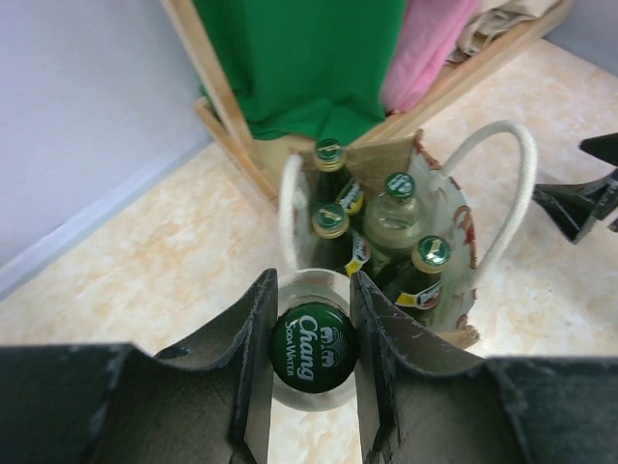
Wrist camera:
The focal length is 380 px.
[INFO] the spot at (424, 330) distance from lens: 90 millimetres.
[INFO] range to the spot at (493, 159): 522 millimetres.
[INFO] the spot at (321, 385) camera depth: 109 millimetres.
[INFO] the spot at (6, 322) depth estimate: 513 millimetres.
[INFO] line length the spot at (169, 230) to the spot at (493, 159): 468 millimetres.
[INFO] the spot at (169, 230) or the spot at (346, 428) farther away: The spot at (169, 230).
